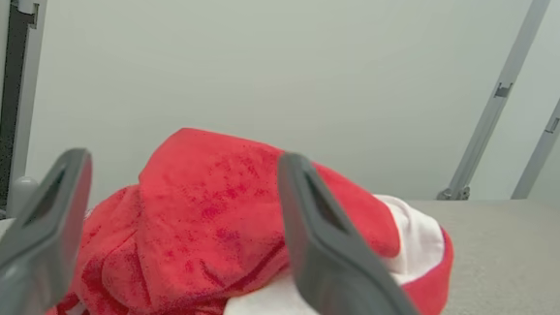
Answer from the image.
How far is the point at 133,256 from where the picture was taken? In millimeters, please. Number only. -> 223
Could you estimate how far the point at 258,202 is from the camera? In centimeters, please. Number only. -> 23.6
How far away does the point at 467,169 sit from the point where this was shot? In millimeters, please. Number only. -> 1389
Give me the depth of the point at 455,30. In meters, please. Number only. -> 1.095
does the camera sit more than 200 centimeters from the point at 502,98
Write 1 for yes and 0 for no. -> 0
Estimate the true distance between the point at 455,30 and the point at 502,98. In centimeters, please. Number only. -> 31.7
